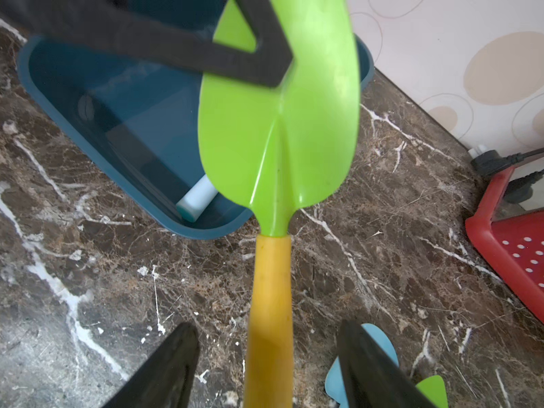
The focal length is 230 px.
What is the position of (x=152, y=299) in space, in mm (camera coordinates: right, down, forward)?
(-120, 89, 228)

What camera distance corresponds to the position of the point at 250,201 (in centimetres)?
11.0

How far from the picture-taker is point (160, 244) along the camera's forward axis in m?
0.244

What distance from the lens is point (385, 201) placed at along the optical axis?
34.6cm

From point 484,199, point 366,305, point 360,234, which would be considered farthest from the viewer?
point 484,199

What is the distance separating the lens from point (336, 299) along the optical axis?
281 mm

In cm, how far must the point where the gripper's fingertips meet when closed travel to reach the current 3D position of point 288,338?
0.8

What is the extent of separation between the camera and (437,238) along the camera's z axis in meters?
0.352

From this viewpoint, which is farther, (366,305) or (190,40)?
(366,305)

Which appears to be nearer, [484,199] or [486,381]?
[486,381]

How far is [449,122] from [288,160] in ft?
1.687

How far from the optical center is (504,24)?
0.342 m

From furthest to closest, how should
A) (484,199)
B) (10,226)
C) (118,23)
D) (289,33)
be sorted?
(484,199) > (10,226) > (289,33) > (118,23)

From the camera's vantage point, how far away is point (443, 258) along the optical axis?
0.344 m

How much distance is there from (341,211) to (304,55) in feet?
0.815

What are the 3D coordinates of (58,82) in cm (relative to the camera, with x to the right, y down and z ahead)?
(-21.5, -11.4, 22.6)

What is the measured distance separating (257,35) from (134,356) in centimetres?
25.9

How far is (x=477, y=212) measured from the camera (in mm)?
354

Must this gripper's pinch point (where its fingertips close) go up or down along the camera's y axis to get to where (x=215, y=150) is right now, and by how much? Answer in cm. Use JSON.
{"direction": "up", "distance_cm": 7.3}

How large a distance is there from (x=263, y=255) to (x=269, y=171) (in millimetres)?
37

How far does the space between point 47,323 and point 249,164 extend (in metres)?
0.242

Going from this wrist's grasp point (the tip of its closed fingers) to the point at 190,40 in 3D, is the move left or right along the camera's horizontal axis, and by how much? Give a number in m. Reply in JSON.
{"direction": "left", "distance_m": 0.026}

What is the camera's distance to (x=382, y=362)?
0.231 ft

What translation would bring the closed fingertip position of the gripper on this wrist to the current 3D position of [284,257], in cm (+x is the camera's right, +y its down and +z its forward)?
(0.7, -2.7, 0.9)

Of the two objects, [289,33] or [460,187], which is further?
[460,187]

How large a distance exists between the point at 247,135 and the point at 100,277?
218 millimetres

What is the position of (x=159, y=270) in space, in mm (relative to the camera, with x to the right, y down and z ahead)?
(-117, 65, 237)
